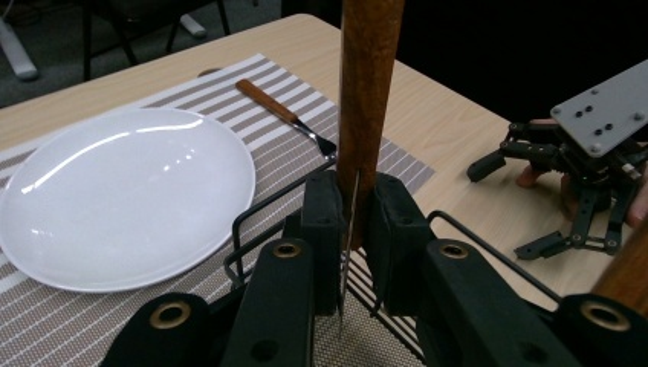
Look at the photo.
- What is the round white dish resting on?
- A striped placemat
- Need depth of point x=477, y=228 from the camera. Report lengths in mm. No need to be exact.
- Around 324 millimeters
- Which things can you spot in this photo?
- A white plate, a striped placemat, wooden-handled utensils, a black wire rack, robot grippers, a table and part of a person's hand.
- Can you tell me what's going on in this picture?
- A black gripper holds a wooden-handled utensil upright over a table set with a white plate on a striped placemat, while another robotic gripper is visible on the right.
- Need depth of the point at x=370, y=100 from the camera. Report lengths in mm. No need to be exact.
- Around 76 millimeters
